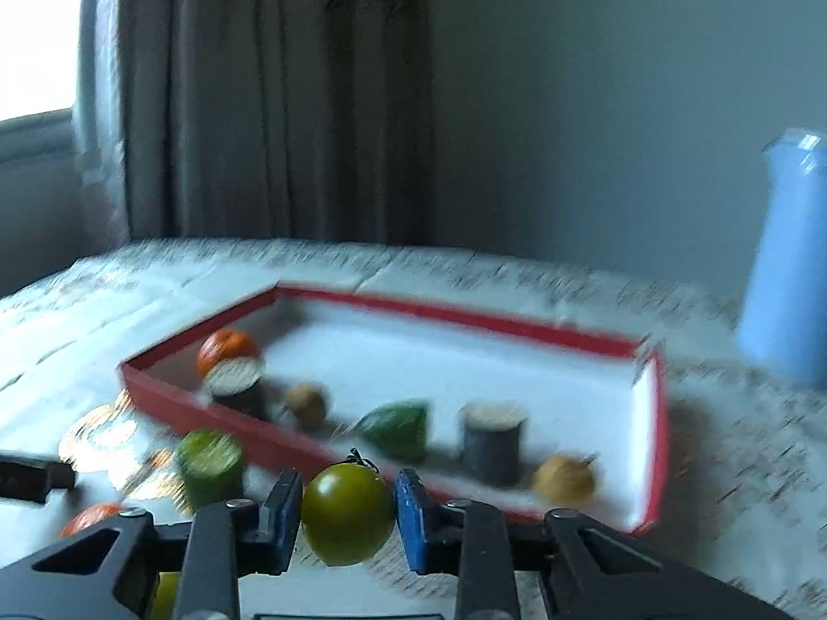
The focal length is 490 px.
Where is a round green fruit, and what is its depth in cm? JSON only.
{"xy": [349, 515], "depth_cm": 12.1}
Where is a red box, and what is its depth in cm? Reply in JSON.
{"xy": [482, 319], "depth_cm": 34.5}
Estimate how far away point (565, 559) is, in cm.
7.1
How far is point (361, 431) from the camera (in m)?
0.249
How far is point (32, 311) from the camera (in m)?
0.492
